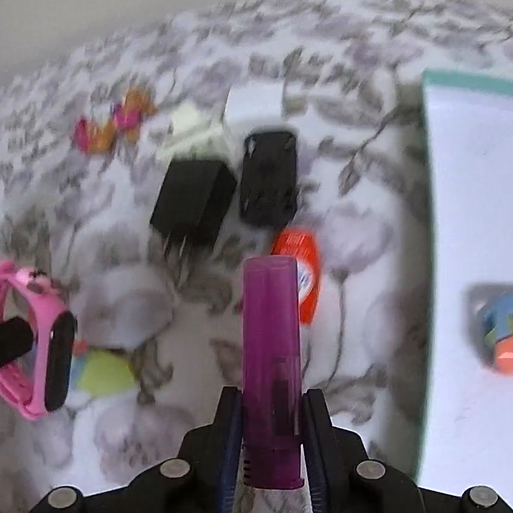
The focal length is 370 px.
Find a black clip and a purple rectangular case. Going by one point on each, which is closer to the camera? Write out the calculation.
Black clip: pixel (270, 178), depth ≈ 20.9 cm
Purple rectangular case: pixel (270, 347), depth ≈ 12.1 cm
Comparison: 12.1 < 20.9
Closer to the camera: purple rectangular case
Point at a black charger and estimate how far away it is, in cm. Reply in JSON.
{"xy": [195, 205], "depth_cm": 21.2}
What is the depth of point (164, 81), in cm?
32.2
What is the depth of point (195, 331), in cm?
21.0
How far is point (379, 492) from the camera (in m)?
0.07
